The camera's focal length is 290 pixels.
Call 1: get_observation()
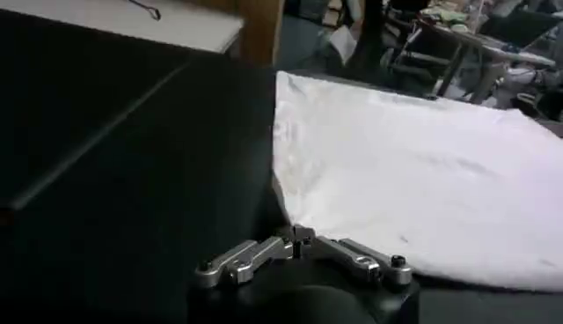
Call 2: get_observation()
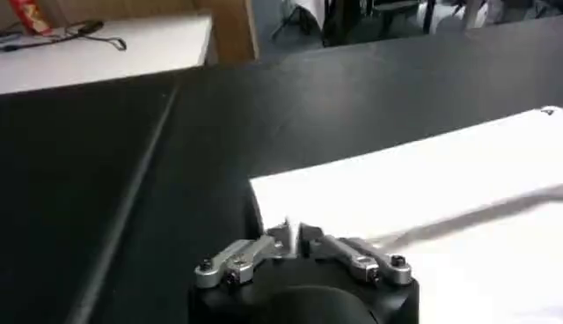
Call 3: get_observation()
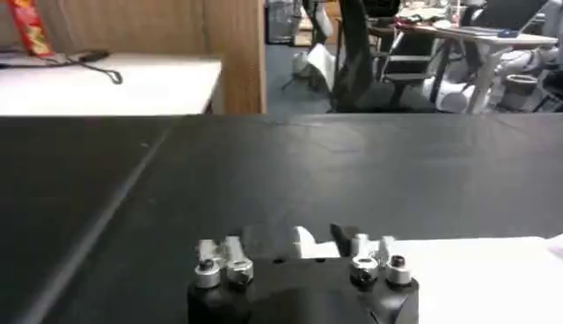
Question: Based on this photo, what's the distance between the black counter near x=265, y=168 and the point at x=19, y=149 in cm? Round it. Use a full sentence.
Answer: The distance from the black counter near x=265, y=168 to the point at x=19, y=149 is 35 cm.

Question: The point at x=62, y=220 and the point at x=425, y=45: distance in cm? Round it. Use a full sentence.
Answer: The point at x=62, y=220 and the point at x=425, y=45 sit about 422 cm from each other.

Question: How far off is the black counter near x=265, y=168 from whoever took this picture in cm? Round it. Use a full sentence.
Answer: The estimated depth of the black counter near x=265, y=168 from the camera is 37 cm.

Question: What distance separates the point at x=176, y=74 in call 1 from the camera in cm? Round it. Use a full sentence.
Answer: In camera coordinates, the point at x=176, y=74 in call 1 has a depth of 54 cm.

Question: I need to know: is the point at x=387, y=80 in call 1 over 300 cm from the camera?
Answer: No.

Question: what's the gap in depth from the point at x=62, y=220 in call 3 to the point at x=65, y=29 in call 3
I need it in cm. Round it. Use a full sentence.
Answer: Seen from the camera, the point at x=65, y=29 in call 3 lies further off than the point at x=62, y=220 in call 3 by about 82 cm.

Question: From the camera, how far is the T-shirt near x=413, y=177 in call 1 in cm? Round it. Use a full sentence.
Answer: The distance from the camera to the T-shirt near x=413, y=177 in call 1 is 37 cm.

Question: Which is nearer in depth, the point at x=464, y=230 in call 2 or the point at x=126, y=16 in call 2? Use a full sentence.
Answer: Of the two, the point at x=464, y=230 in call 2 and the point at x=126, y=16 in call 2, the one nearest the camera is the point at x=464, y=230 in call 2.

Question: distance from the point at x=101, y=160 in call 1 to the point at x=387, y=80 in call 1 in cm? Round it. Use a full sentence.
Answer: The distance from the point at x=101, y=160 in call 1 to the point at x=387, y=80 in call 1 is 161 cm.

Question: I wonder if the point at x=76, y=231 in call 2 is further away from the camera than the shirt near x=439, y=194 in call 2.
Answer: Yes.

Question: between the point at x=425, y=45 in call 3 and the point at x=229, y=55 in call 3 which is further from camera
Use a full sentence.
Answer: Between the point at x=425, y=45 in call 3 and the point at x=229, y=55 in call 3, the more distant from the lens is the point at x=425, y=45 in call 3.

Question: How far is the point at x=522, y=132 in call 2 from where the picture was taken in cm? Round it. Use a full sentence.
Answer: The distance from the camera to the point at x=522, y=132 in call 2 is 27 cm.

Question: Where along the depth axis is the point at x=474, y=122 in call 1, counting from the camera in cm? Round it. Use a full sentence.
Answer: The distance between the lens and the point at x=474, y=122 in call 1 is 56 cm.

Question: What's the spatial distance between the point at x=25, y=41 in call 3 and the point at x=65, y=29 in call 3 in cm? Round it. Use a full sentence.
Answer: The 3D distance between the point at x=25, y=41 in call 3 and the point at x=65, y=29 in call 3 comes to 19 cm.

